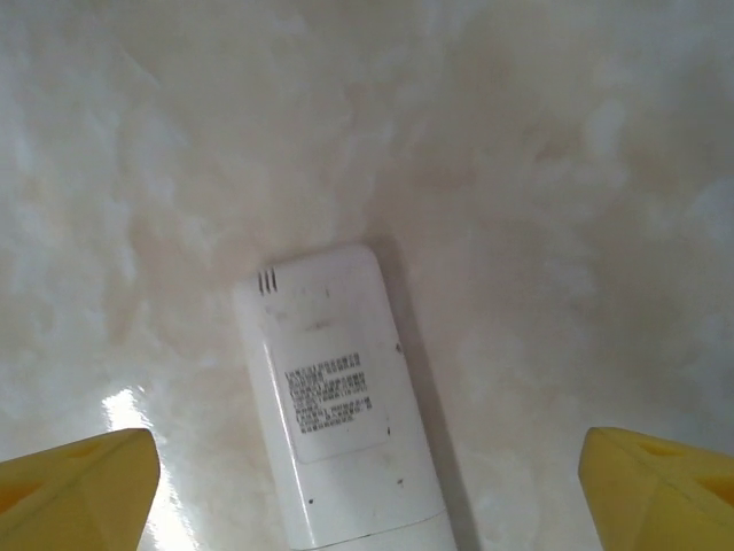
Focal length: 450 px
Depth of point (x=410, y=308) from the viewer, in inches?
6.7
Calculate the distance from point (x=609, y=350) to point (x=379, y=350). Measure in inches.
3.3
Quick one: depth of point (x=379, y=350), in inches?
5.9
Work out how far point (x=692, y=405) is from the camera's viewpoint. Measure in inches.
6.3
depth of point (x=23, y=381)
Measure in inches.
6.9
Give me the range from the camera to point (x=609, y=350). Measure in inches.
6.4
